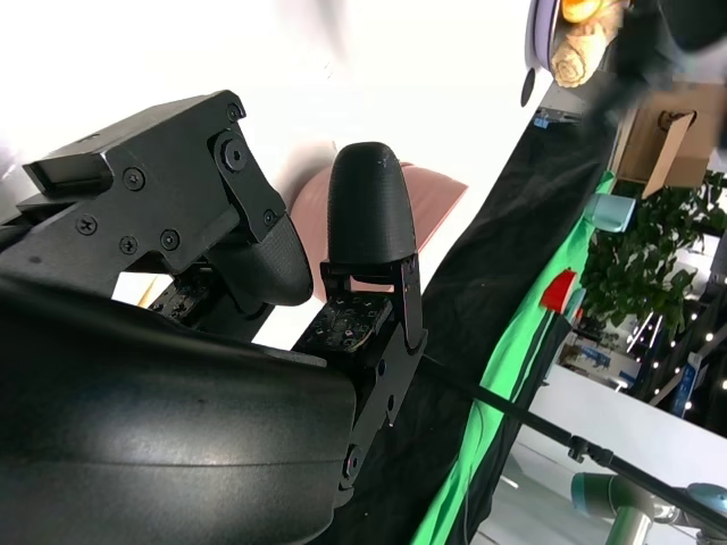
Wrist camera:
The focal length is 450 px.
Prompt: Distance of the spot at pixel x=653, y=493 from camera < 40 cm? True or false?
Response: False

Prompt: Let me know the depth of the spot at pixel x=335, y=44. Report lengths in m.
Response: 0.308 m

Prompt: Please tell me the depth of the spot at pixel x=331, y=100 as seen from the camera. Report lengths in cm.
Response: 32.6 cm

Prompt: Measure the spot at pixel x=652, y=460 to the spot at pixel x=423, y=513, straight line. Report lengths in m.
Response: 1.071 m

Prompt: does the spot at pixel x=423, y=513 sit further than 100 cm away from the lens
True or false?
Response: False

